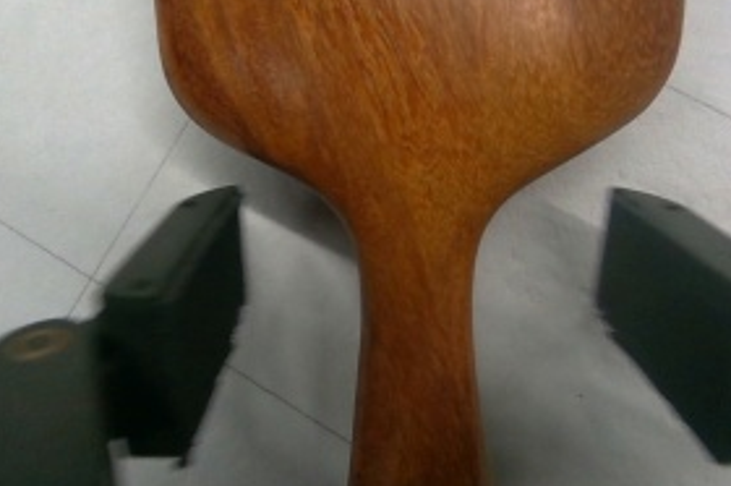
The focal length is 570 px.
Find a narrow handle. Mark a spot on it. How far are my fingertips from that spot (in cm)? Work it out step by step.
Where the fingertips would meet: pixel (414, 231), depth ≈ 11.2 cm
Narrow handle: pixel (419, 455), depth ≈ 7.5 cm
Forward = object depth - fingertip depth = 7.5 - 11.2 = -3.7 cm
Right of the fingertips ≈ -0.2 cm
Down from the fingertips ≈ 2.8 cm
Straight-line distance = √(forward² + right² + down²) = √((-3.7)² + (-0.2)² + 2.8²) = 4.6 cm
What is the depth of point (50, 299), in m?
0.12
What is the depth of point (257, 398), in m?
0.11
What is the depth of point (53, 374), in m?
0.06
